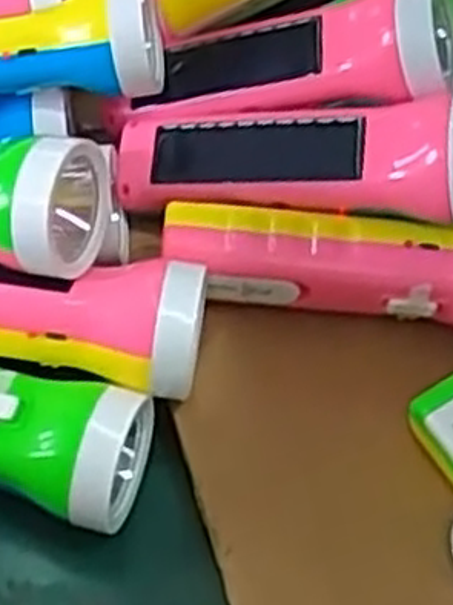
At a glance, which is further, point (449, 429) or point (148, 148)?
point (148, 148)

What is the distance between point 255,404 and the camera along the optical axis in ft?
1.411

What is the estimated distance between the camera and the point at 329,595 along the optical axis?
0.393 metres

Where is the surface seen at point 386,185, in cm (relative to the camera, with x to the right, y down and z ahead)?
(6.4, -4.7, 43.0)

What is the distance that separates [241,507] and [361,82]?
0.587 feet

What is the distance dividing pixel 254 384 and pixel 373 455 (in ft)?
0.177

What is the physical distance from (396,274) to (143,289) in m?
0.105

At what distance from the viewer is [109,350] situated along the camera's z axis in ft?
1.312

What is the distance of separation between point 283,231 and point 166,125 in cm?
7.6

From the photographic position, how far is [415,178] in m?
0.426

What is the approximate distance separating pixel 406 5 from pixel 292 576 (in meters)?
0.225

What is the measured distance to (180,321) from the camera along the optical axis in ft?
1.287

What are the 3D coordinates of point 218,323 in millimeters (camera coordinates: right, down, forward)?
(-3, 8, 441)

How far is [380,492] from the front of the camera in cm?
41.5

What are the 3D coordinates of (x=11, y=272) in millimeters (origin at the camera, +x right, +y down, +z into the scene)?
(-82, -11, 403)

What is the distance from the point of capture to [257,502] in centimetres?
41.1

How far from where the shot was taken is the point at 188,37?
47.6 cm

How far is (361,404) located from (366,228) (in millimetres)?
72

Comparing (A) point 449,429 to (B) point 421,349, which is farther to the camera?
(B) point 421,349

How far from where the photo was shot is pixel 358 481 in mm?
417
